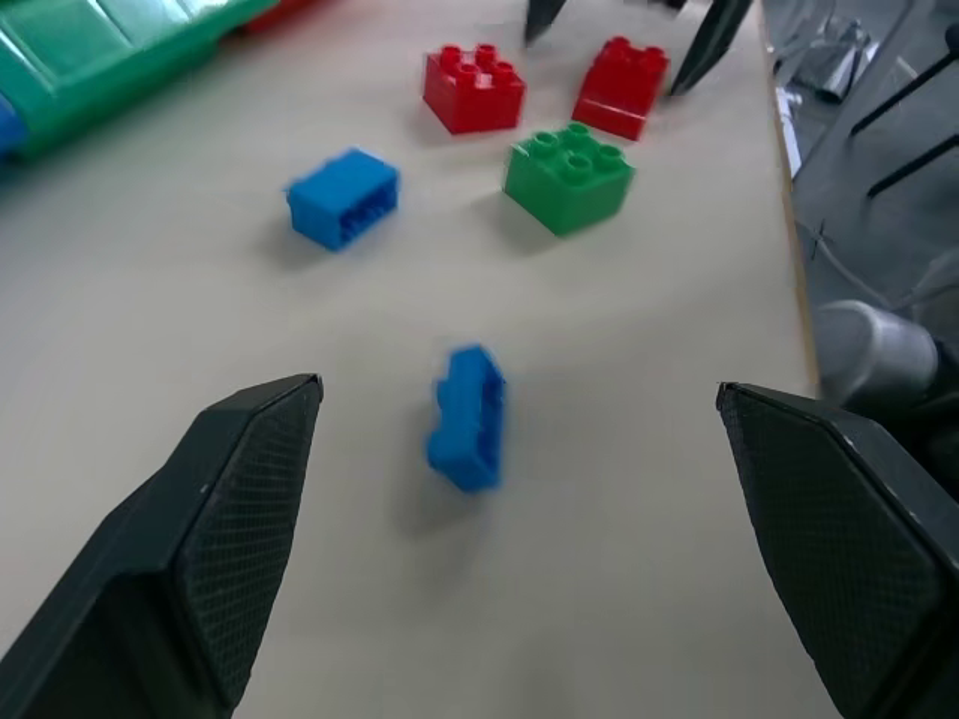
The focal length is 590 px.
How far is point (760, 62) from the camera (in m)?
0.303
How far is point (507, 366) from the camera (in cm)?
15.5
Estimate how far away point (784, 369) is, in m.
0.166
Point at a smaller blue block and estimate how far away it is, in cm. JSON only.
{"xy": [466, 420], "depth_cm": 12.8}
